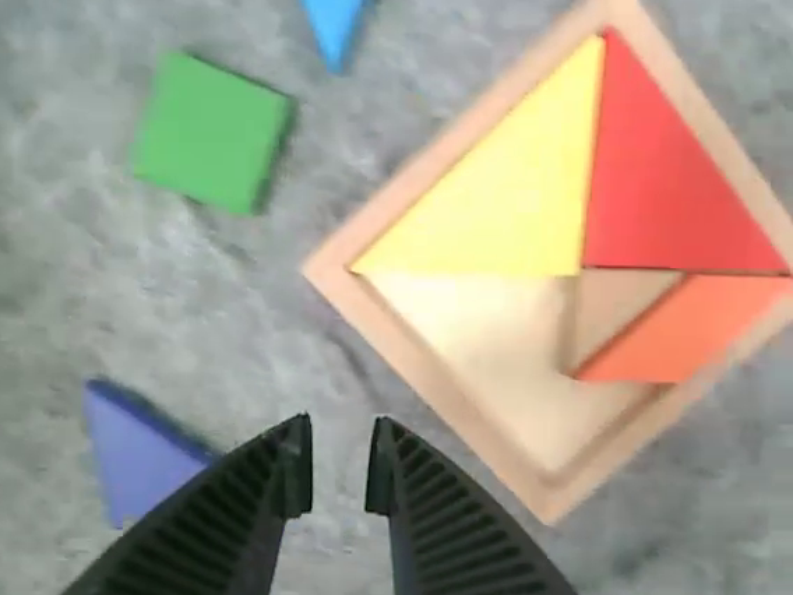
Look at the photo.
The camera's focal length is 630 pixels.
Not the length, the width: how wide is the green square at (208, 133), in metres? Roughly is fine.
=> Maybe 0.04 m.
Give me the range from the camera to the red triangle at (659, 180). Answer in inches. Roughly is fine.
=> I'd say 7 in.
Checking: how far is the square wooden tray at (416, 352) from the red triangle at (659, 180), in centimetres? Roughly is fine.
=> Best guess: 9 cm.
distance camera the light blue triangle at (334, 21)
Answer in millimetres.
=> Somewhere near 176 mm.
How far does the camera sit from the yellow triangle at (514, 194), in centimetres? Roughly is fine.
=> Maybe 18 cm.
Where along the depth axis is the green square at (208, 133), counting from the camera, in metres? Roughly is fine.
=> Around 0.18 m.
